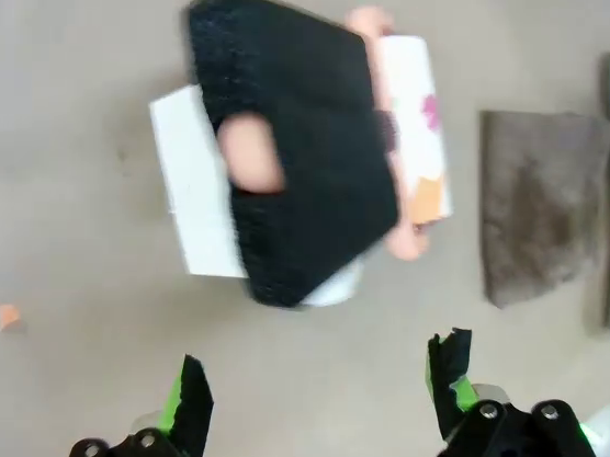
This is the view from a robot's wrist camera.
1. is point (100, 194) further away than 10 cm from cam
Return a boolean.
true
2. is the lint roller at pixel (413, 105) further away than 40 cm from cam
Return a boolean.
false
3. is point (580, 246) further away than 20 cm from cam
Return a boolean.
true
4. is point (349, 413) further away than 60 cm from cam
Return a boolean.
false
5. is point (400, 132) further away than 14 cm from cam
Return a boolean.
true
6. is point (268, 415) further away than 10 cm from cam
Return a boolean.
true
